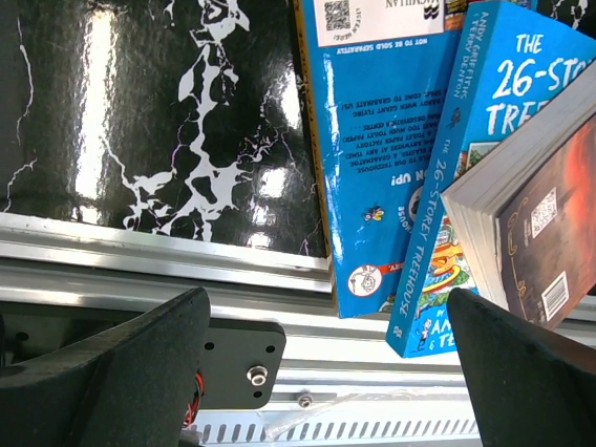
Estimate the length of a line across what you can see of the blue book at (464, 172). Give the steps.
Actual size ~ 18.9 cm
Edges: (388, 328), (542, 15)
Size in the image = sqrt((542 - 388)**2 + (328 - 15)**2) = 349 px
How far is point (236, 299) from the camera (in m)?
0.27
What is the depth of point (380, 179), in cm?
23.4
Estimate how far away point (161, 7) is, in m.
0.19
